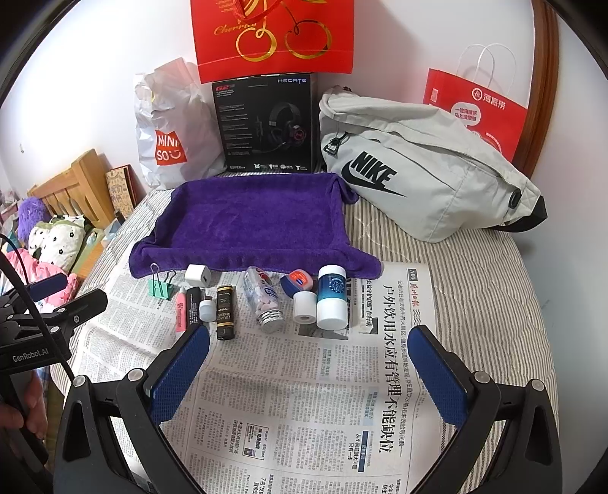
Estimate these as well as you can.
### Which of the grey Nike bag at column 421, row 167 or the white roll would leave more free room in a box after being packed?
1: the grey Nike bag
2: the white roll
2

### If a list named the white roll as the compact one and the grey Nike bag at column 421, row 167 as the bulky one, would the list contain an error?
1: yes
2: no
2

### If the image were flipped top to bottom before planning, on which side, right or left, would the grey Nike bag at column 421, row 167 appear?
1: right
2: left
1

